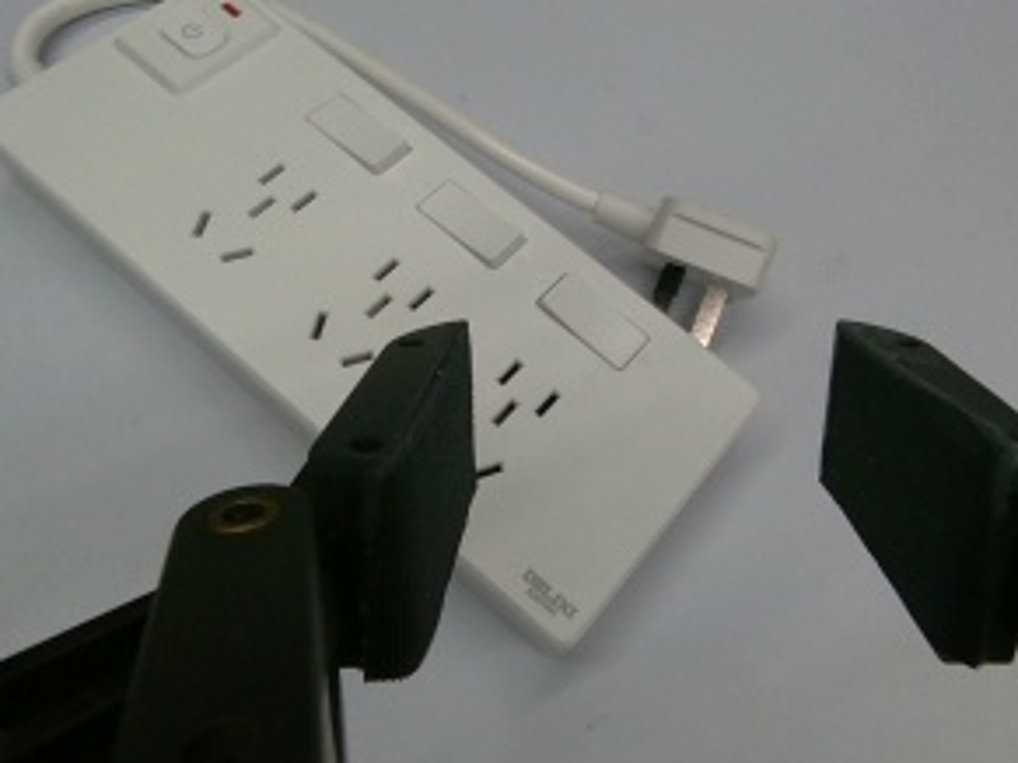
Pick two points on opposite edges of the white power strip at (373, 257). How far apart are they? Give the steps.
Physical span ≈ 8.6 cm
Edges: (267, 389), (457, 155)
Span in the image = sqrt((457 - 267)^2 + (389 - 155)^2) = 301 px
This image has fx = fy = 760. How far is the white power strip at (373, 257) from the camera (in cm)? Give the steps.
Distance from the camera = focal length * physical span / span in the image = 760 * 8.6 / 301 = 21.7 cm
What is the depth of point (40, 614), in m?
0.18
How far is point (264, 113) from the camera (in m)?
0.22
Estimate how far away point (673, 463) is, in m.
0.20
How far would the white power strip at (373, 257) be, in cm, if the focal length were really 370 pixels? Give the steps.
Distance from the camera = focal length * physical span / span in the image = 370 * 8.6 / 301 = 10.6 cm
